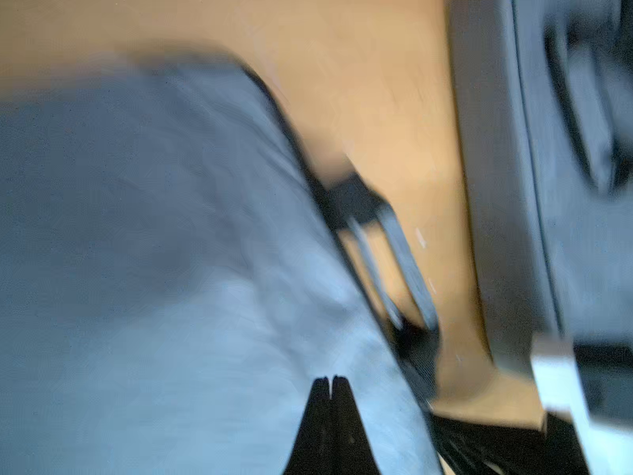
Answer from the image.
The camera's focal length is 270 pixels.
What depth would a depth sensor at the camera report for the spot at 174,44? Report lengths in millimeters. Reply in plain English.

That's 185 mm.

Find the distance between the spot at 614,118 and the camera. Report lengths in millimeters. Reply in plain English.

Looks like 268 mm.

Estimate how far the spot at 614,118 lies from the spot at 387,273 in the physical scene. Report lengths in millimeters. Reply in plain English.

About 284 mm apart.

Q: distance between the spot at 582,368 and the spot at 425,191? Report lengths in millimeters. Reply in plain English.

Roughly 162 mm.

